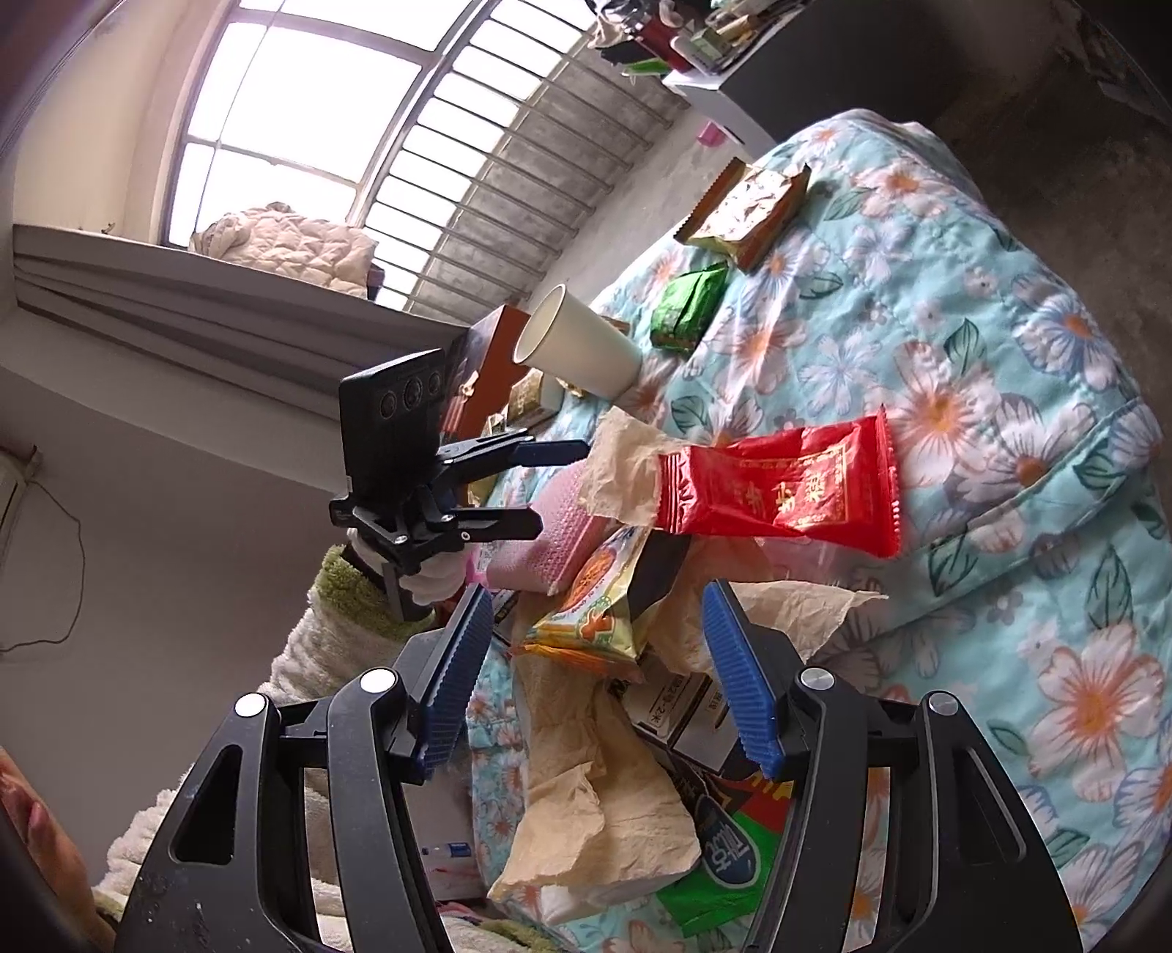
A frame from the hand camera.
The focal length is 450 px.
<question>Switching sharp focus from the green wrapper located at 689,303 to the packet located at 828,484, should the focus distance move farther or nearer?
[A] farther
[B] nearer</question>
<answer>B</answer>
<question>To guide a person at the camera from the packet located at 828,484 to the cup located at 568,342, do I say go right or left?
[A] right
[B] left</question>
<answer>B</answer>
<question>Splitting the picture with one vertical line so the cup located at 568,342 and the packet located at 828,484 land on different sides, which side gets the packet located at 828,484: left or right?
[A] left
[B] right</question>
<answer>B</answer>
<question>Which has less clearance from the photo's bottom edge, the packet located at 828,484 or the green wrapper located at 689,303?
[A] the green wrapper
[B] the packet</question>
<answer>B</answer>
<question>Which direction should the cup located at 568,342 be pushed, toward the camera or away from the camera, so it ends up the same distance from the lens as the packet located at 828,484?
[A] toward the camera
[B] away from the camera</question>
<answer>A</answer>
